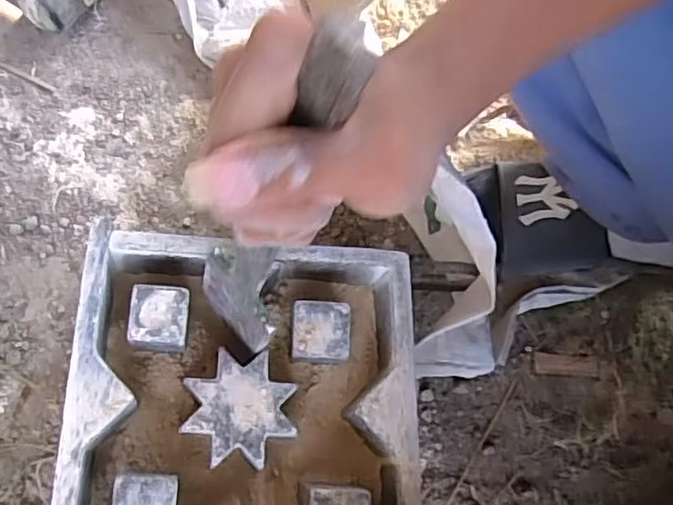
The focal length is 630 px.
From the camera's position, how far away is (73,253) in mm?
543

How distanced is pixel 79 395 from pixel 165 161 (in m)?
0.27

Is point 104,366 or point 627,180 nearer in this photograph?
point 104,366

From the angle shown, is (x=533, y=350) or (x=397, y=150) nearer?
(x=397, y=150)

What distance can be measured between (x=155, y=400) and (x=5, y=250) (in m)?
0.21

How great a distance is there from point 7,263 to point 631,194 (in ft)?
1.71

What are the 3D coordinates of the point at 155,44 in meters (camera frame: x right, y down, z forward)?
(-0.188, -0.215, 0.631)

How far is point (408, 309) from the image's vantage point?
0.45 meters

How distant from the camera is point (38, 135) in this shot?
1.862 ft

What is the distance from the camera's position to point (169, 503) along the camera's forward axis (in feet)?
1.25

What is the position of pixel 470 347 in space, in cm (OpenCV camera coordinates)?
(10.2, 7.4, 52.0)

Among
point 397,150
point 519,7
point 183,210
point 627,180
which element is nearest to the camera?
point 397,150

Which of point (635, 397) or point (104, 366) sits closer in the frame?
point (104, 366)

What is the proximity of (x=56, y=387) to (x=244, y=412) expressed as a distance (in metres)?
0.20

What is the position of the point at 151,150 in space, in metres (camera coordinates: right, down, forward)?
(-0.179, -0.099, 0.592)

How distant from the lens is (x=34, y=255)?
0.53 meters

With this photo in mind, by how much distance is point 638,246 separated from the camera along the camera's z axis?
0.58m

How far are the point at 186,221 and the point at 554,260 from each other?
34.1cm

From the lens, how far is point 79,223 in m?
0.55

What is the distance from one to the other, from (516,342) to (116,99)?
0.45m

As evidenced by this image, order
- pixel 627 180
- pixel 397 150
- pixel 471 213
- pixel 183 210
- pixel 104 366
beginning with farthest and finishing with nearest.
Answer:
pixel 183 210 → pixel 627 180 → pixel 471 213 → pixel 104 366 → pixel 397 150

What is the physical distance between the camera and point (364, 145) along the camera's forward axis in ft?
0.65

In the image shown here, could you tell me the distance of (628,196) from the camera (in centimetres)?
53.6
